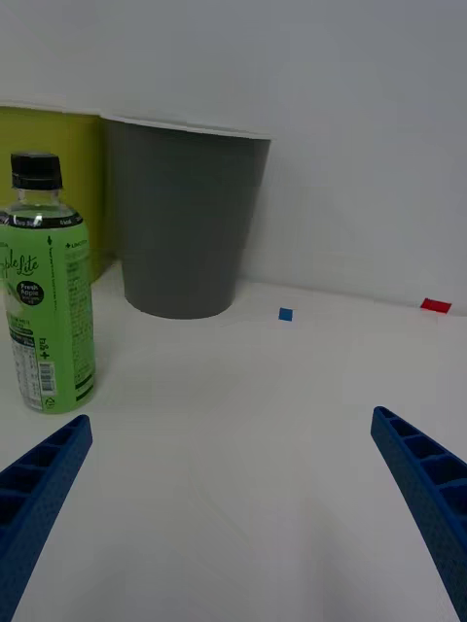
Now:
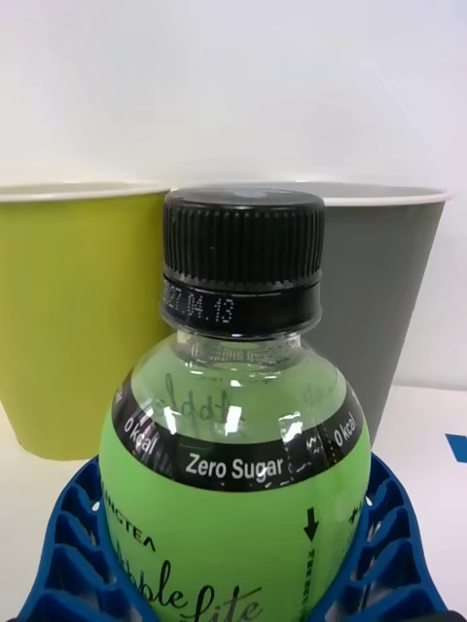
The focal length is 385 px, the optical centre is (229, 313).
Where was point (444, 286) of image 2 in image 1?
[299, 212]
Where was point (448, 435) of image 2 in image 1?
[281, 308]
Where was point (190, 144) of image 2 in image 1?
[128, 85]
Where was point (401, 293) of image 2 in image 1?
[230, 193]
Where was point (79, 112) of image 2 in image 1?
[46, 48]
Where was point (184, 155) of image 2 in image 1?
[123, 94]
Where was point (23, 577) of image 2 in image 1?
out of view
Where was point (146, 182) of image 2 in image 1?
[95, 110]
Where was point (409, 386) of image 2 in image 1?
[274, 285]
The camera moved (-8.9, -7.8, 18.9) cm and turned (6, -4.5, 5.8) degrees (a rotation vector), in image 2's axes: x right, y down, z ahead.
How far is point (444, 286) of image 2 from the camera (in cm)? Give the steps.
Match in image 1: (299, 212)
Lens distortion: small
Corrected for the turn = (299, 212) rotated by (-6, 4.5, -5.8) degrees = (320, 245)
Parallax in x = 320 - 444 = -124 px
Pixels from centre = 320 - 229 = 91 px
Depth = (focal length × move right - pixels from centre × move ahead) / parallax = (385 × (-8.9) - 91 × 18.9) / (-124) = (-3426.5 - 1719.9) / (-124) = -5146.4 / (-124) = 41.5 cm
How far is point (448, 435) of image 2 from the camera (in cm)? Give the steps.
Match in image 1: (281, 308)
Lens distortion: small
Corrected for the turn = (281, 308) rotated by (-6, 4.5, -5.8) degrees = (314, 342)
Parallax in x = 314 - 448 = -134 px
Pixels from centre = 314 - 229 = 85 px
Depth = (focal length × move right - pixels from centre × move ahead) / parallax = (385 × (-8.9) - 85 × 18.9) / (-134) = (-3426.5 - 1606.5) / (-134) = -5033 / (-134) = 37.6 cm
